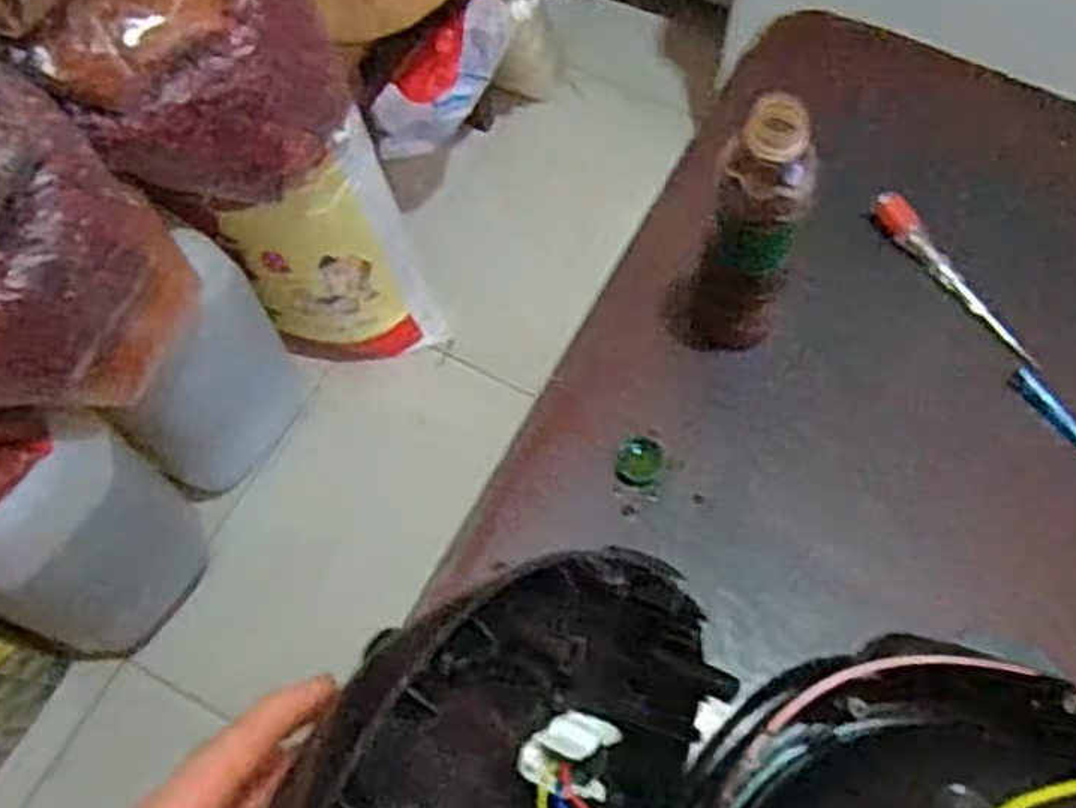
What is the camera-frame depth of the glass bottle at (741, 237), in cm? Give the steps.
Edge pixels: (786, 92), (721, 352)
Real size across the view ≈ 16.5 cm
Size in pixels = √((786 - 721)² + (352 - 92)²) = 268 px
Focal length ≈ 1030 px
Depth = focal length × real size / size in pixels = 1030 × 16.5 / 268 = 63.4 cm
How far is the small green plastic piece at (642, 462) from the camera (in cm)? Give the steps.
Edge pixels: (639, 435), (639, 489)
Real size across the view ≈ 3.6 cm
Size in pixels = 489 - 435 = 54 px
Depth = focal length × real size / size in pixels = 1030 × 3.6 / 54 = 68.7 cm
